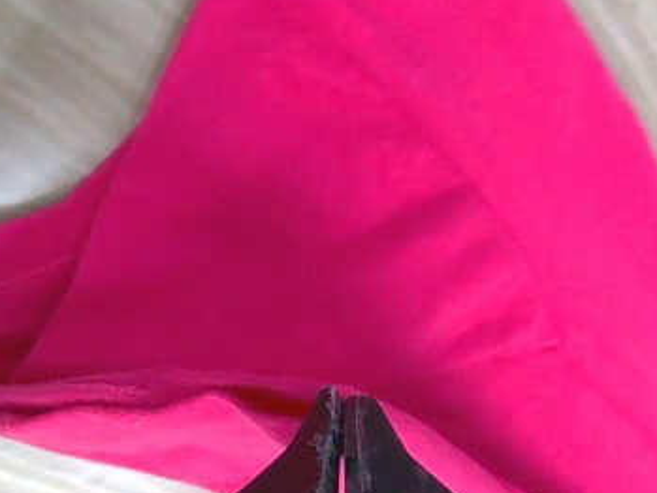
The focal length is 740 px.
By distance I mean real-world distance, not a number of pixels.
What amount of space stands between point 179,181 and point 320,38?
63mm

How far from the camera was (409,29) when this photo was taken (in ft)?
0.813

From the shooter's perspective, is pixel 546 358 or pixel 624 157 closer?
pixel 624 157

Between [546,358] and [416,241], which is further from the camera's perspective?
[546,358]

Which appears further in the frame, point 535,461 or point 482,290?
point 535,461

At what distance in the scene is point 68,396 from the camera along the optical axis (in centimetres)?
23.7

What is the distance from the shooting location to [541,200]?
295 mm

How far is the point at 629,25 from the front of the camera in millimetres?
286

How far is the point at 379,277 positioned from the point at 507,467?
0.133 m

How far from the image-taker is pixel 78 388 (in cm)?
23.7

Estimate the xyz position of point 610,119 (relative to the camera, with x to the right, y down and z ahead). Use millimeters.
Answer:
(112, -50, 292)

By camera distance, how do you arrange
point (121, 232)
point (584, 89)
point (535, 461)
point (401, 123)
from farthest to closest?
point (535, 461), point (584, 89), point (401, 123), point (121, 232)

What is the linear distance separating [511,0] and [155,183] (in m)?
0.135

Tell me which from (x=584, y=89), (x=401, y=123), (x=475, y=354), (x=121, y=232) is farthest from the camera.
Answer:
(x=475, y=354)

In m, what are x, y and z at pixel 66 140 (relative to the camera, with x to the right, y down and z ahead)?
(-0.077, -0.031, 0.225)

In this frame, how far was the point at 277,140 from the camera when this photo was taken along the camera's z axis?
0.247 metres

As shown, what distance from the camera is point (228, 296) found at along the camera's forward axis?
260 mm

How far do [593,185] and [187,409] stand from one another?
7.25 inches

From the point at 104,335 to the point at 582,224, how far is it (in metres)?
0.195

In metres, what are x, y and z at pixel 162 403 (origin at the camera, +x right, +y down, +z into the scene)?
(-0.055, 0.052, 0.245)

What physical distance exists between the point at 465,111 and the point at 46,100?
139 mm

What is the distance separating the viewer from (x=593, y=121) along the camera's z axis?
0.290 meters

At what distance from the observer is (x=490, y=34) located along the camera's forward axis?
25.9cm
